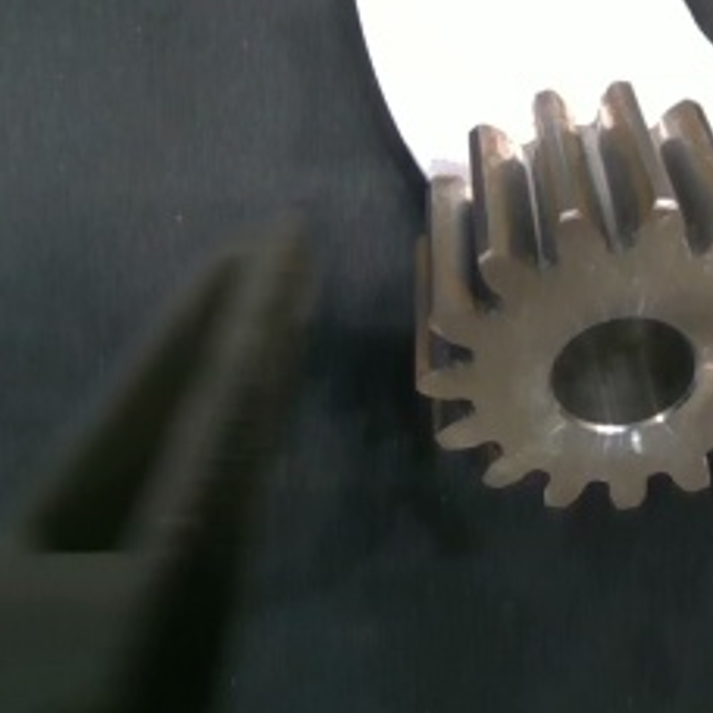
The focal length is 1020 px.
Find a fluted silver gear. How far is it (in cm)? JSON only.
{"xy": [620, 311], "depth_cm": 10.5}
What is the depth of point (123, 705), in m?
0.069
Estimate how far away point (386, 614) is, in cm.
17.1
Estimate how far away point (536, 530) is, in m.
0.166
